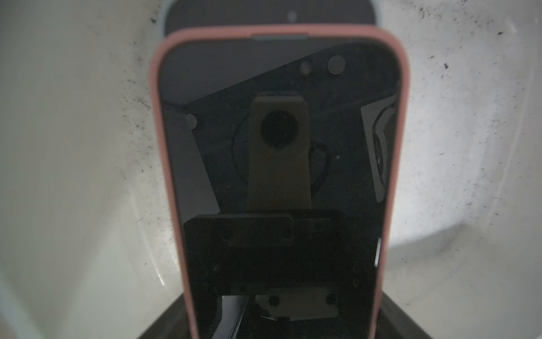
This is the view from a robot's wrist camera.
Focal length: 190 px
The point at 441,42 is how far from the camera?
Roughly 14.2 centimeters.
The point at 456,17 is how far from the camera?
Roughly 13.7 centimeters.
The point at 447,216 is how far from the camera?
Roughly 18.9 centimeters.
